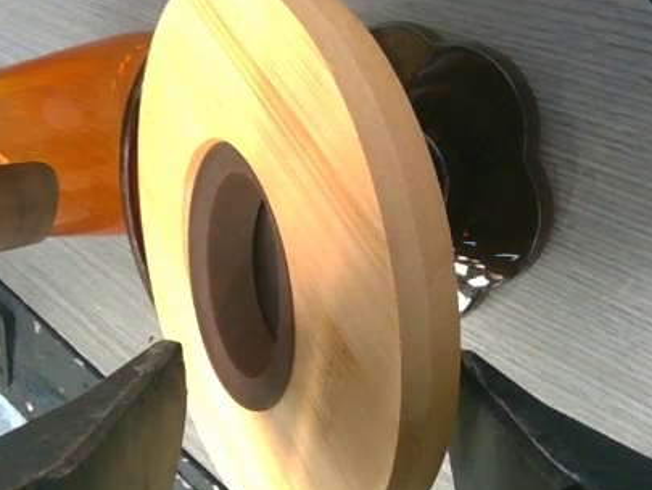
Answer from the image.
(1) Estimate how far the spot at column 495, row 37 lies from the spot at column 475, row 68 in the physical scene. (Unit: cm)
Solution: 1.3 centimeters.
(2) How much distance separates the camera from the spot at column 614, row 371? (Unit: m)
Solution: 0.204 meters.
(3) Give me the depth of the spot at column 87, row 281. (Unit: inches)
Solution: 16.4 inches.
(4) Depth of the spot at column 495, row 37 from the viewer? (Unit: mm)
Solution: 206 millimeters.
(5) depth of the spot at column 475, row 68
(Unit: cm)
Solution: 20.2 centimeters.
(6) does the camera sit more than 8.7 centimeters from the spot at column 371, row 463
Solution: Yes.
